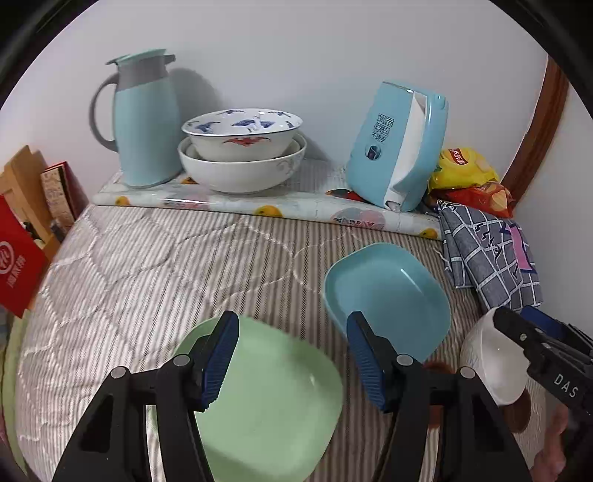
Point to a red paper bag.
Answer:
(19, 267)

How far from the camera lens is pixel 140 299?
21.8cm

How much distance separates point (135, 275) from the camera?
0.771ft

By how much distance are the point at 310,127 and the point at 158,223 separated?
322 mm

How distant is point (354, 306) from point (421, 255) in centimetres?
15.3

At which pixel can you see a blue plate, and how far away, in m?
(389, 293), 0.251 m

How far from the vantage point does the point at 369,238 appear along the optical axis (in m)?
0.311

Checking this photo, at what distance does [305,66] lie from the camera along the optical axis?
0.291m

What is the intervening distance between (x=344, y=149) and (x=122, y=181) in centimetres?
45.5

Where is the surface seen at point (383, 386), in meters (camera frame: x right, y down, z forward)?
(0.031, 0.044, 0.064)

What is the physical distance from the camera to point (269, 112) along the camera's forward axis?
346 millimetres

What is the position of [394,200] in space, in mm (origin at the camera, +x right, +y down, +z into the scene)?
(154, -88, 313)

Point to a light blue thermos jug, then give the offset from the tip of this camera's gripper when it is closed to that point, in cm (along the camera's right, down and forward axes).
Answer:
(145, 119), offset (-22.5, -24.6, 11.3)

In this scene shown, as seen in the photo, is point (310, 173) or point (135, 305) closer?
point (135, 305)

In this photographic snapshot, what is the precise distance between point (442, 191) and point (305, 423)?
0.447m

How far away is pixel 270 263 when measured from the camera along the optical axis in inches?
10.57

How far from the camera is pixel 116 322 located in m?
0.195

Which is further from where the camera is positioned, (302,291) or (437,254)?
(437,254)

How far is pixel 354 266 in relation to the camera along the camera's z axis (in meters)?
0.259

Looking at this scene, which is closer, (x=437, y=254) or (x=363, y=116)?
(x=437, y=254)

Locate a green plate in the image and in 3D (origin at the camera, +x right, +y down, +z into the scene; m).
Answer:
[271,400], at (-0.019, 0.126, 0.172)
